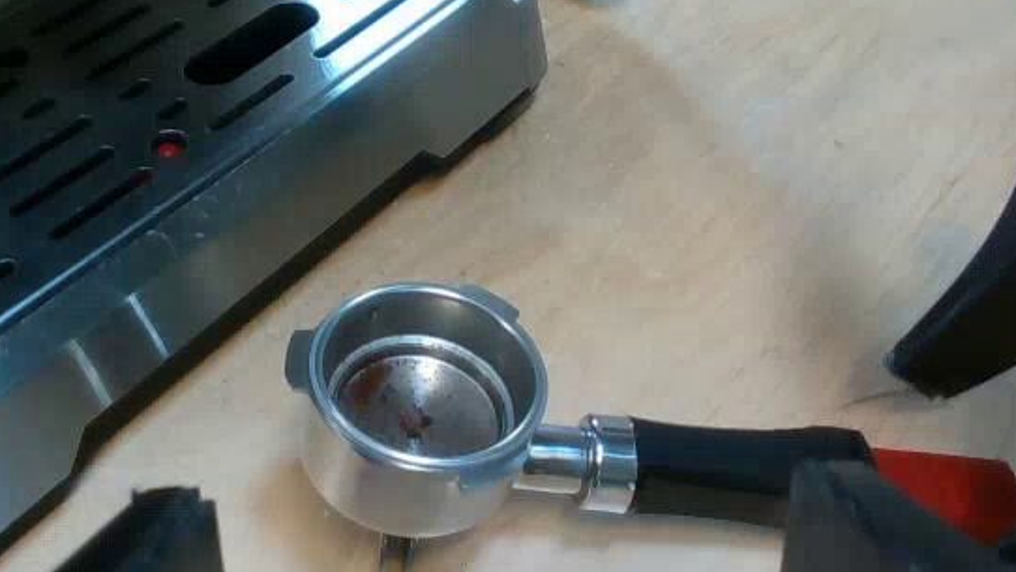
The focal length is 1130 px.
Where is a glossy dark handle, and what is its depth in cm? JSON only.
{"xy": [707, 473], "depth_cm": 30.3}
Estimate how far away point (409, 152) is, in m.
0.39
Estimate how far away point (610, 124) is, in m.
0.45
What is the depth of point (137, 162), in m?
0.33
